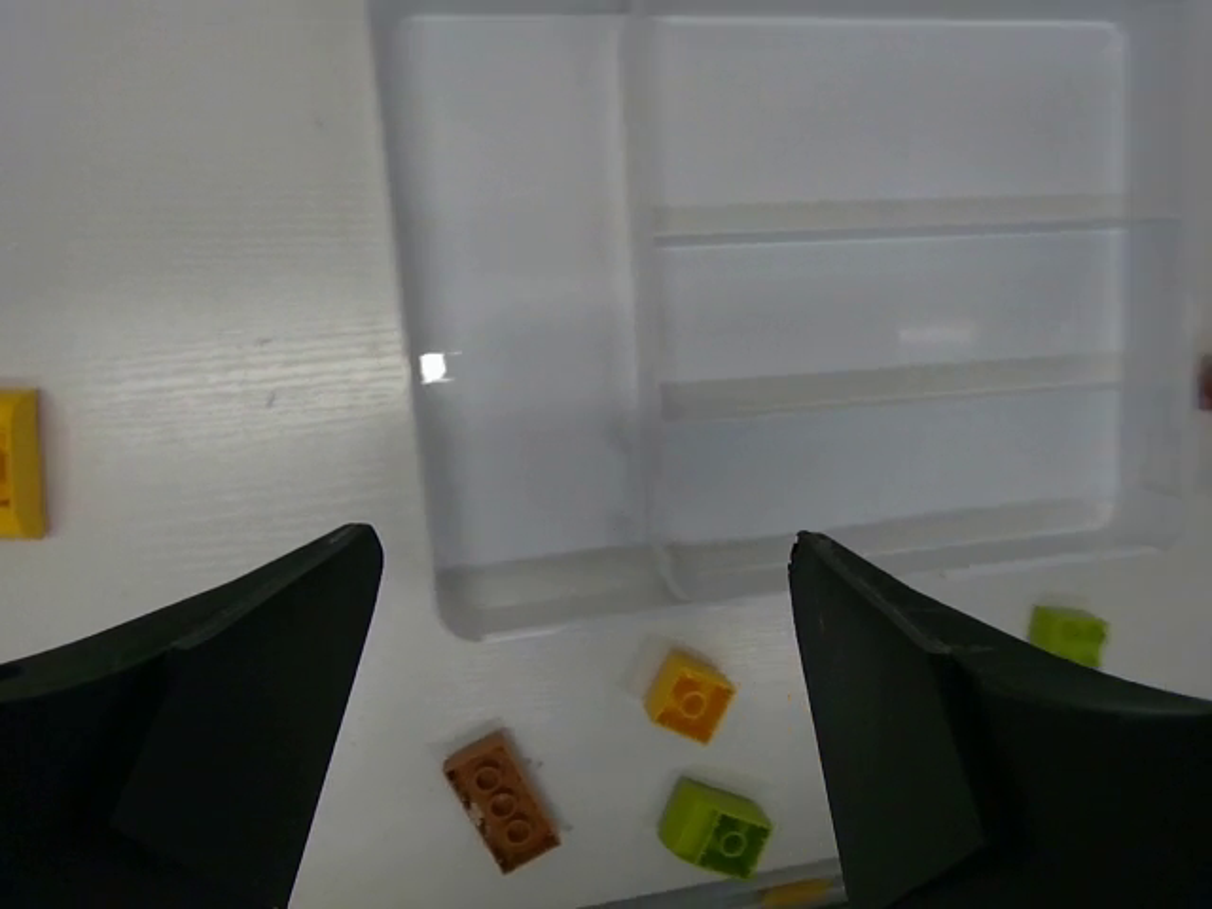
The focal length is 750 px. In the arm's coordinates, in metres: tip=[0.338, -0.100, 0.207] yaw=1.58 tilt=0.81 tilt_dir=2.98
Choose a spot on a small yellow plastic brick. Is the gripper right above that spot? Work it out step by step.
Small yellow plastic brick: pixel (688, 701)
Going straight down, the gripper lands at: (520, 458)
Gap right in the image ≈ 0.079 m
Gap up in the image ≈ -0.118 m
Image right, in the arm's axes = (cos(yaw), sin(yaw)) = (cos(1.58), sin(1.58)) = (-0.009, 1.000)
Image up, in the arm's axes = (-sin(yaw), cos(yaw)) = (-1.000, -0.009)
Move = gap right × image right + gap up × image up = 0.079 × (-0.009, 1.000) + (-0.118) × (-1.000, -0.009) = (0.117, 0.080) m
Goal = tip + move = (0.338, -0.100) + (0.117, 0.080) = (0.455, -0.020) m
Length of the move = √(0.117² + 0.080²) = 0.142 m
Lined up (within 0.02 m)? 0.142 ≥ 0.02, so no
